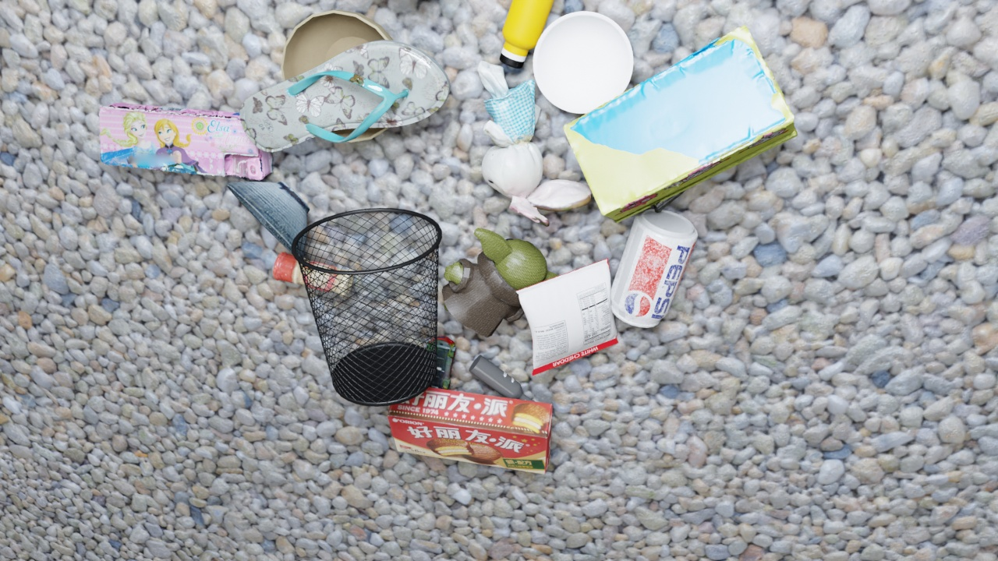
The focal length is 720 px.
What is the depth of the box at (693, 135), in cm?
78.5
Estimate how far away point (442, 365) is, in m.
1.036
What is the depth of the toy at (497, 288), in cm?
94.7
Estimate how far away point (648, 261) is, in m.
0.858
